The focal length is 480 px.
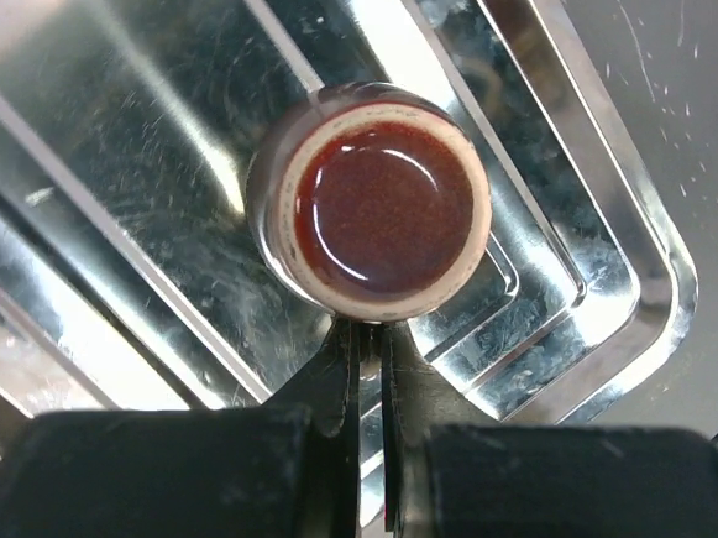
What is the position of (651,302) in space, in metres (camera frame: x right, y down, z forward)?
(0.126, 0.014, 0.203)

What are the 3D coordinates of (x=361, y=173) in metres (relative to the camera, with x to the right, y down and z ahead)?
(0.001, -0.019, 0.097)

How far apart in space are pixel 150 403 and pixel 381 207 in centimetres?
13.2

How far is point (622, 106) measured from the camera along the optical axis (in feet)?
0.616

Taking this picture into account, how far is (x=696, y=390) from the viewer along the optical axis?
224 mm

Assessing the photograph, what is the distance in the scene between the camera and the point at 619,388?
0.203m

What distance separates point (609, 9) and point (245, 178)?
151 millimetres

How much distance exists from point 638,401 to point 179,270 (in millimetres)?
208

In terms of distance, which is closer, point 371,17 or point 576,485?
point 576,485

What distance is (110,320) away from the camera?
172 millimetres

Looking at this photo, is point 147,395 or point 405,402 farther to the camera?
point 147,395

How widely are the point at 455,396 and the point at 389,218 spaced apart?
0.037 meters

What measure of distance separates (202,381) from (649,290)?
0.188m

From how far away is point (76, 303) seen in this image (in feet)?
0.554

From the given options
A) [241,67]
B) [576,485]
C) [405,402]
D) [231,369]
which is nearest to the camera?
[576,485]

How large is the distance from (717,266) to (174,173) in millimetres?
231

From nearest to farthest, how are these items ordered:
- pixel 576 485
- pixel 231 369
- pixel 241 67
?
pixel 576 485 < pixel 241 67 < pixel 231 369

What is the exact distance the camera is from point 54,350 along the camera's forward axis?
171 mm

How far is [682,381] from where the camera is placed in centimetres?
22.2

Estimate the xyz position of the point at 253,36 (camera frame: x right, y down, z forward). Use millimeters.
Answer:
(-35, -77, 160)

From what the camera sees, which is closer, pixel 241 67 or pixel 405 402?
pixel 405 402

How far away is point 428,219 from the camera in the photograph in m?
0.099

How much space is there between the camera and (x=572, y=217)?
19.3 centimetres
